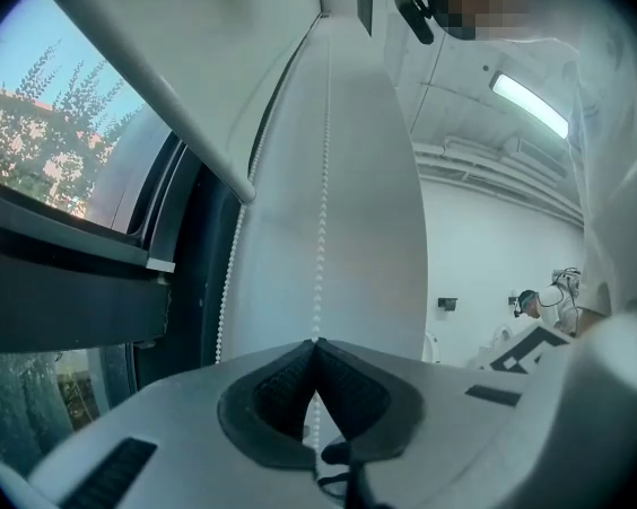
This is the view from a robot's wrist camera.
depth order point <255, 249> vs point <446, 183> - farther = point <446, 183>
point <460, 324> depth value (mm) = 1424
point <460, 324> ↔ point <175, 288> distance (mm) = 2187
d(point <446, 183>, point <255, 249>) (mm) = 2385
